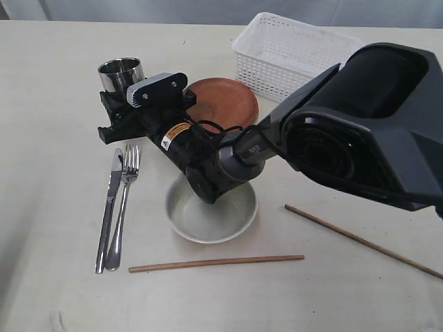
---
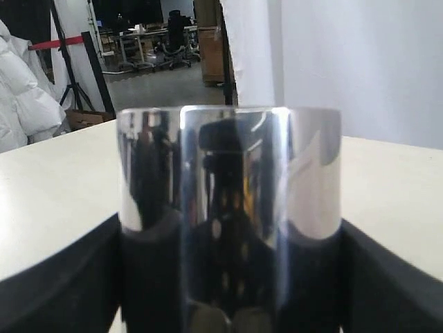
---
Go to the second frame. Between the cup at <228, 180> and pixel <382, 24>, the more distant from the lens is pixel <382, 24>.
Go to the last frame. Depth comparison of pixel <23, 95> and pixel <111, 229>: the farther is pixel <23, 95>.
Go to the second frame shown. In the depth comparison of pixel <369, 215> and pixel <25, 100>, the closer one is pixel <369, 215>.
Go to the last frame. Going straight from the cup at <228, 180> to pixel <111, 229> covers 4.1 centimeters.
